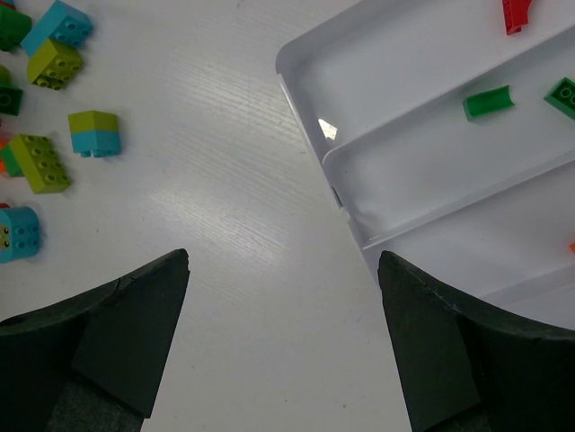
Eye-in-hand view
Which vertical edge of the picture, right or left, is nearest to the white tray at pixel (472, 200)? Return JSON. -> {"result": "right"}
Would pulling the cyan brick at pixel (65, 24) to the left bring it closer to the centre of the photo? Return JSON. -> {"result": "no"}
